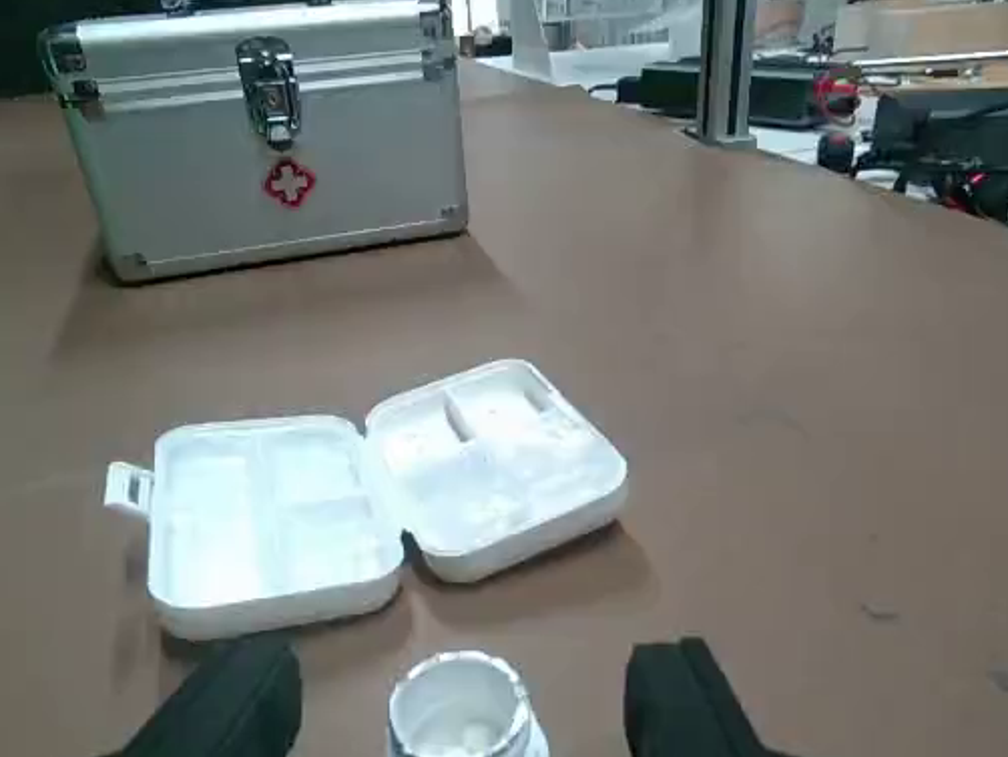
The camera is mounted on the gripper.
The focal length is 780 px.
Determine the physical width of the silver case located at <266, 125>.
15.3 cm
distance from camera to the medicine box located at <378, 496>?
27.4 cm
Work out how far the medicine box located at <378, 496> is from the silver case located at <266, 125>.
32.3 cm
